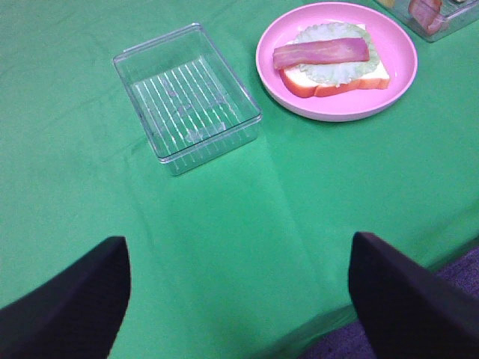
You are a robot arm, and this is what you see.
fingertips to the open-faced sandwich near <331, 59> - 42.9cm
